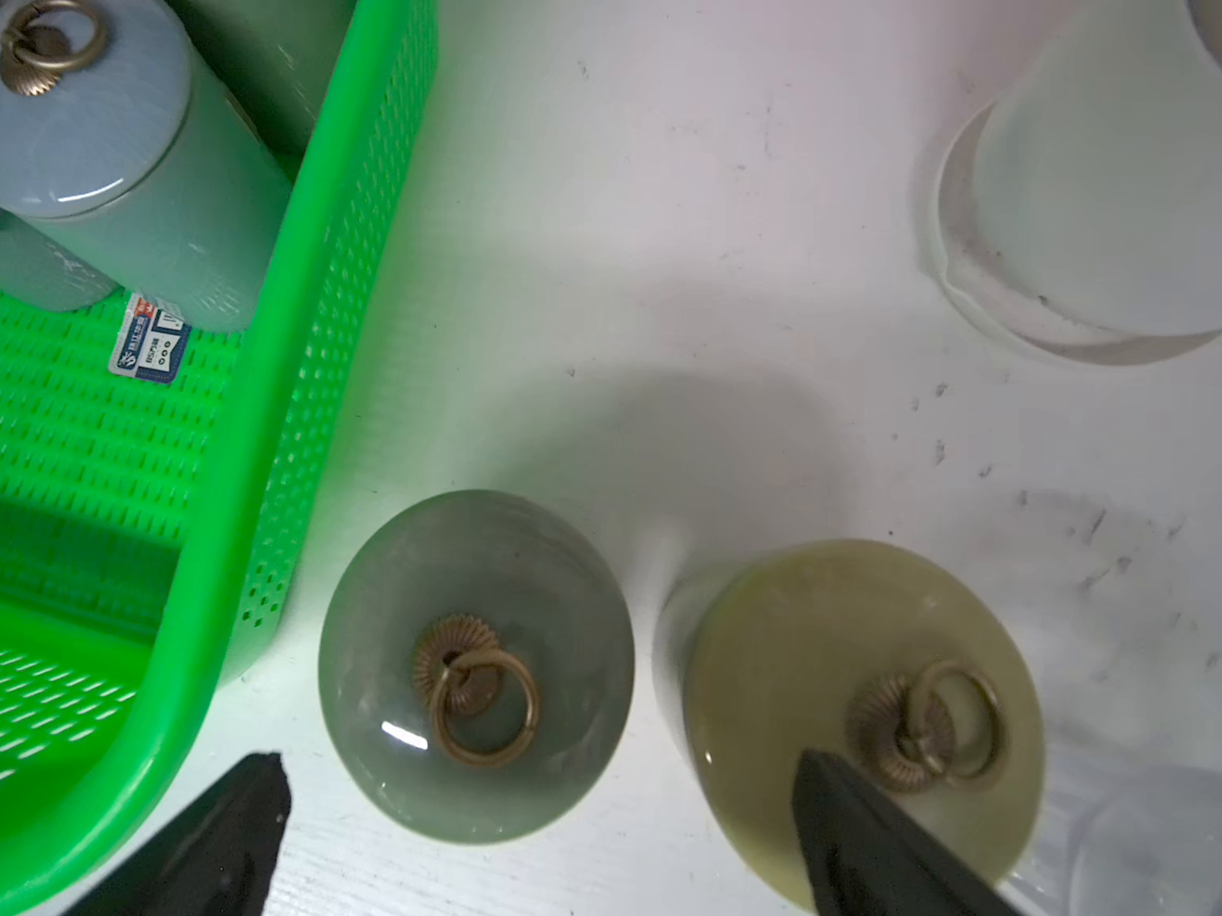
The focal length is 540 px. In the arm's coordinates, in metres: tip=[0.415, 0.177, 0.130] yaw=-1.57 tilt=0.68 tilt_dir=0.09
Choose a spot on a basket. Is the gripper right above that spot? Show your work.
Basket: at (35, 523)
Spot straight below the gripper: (546, 742)
Error right in the picture ≈ -0.231 m
Error up in the picture ≈ 0.057 m
Picture right, in the arm's axes = (cos(yaw), sin(yaw)) = (cos(-1.57), sin(-1.57)) = (0.001, -1.000)
Picture up, in the arm's axes = (-sin(yaw), cos(yaw)) = (1.000, 0.001)
Move = error right × picture right + error up × picture up = -0.231 × (0.001, -1.000) + 0.057 × (1.000, 0.001) = (0.057, 0.231) m
Goal = tip + move = (0.415, 0.177) + (0.057, 0.231) = (0.472, 0.408) m
Length of the move = √(0.057² + 0.231²) = 0.238 m
Lined up (within 0.02 m)? 0.238 ≥ 0.02, so no
